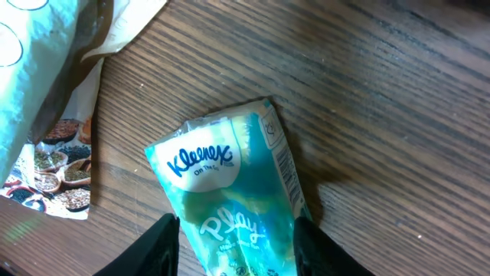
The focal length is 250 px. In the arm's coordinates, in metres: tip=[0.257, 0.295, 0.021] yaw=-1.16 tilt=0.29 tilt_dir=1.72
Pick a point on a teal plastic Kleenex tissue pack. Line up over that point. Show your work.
Teal plastic Kleenex tissue pack: at (222, 162)
Going straight down, the gripper lands at: (245, 221)
Offset right in the image ≈ -0.009 m
Offset up in the image ≈ 0.025 m
Image right, in the arm's axes = (cos(yaw), sin(yaw)) = (cos(-1.16), sin(-1.16)) = (0.399, -0.917)
Image up, in the arm's axes = (-sin(yaw), cos(yaw)) = (0.917, 0.399)
Move = offset right × image right + offset up × image up = -0.009 × (0.399, -0.917) + 0.025 × (0.917, 0.399) = (0.019, 0.018) m
New position = tip + move = (0.257, 0.295) + (0.019, 0.018) = (0.276, 0.313) m
Length of the move = √(0.019² + 0.018²) = 0.026 m
Lined up already (within 0.02 m)? 0.026 ≥ 0.02, so no
